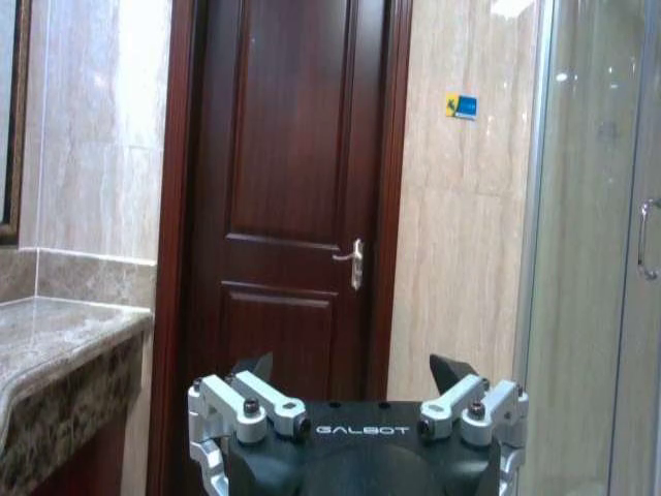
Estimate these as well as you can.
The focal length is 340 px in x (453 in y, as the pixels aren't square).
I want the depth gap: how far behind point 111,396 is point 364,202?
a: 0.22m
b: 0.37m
b
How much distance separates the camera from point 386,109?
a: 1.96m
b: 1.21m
b
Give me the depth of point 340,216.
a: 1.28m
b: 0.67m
a
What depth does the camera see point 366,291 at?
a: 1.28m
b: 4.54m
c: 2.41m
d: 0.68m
a
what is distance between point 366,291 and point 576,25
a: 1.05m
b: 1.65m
a
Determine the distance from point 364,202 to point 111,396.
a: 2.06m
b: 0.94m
b
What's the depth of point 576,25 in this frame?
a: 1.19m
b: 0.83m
a
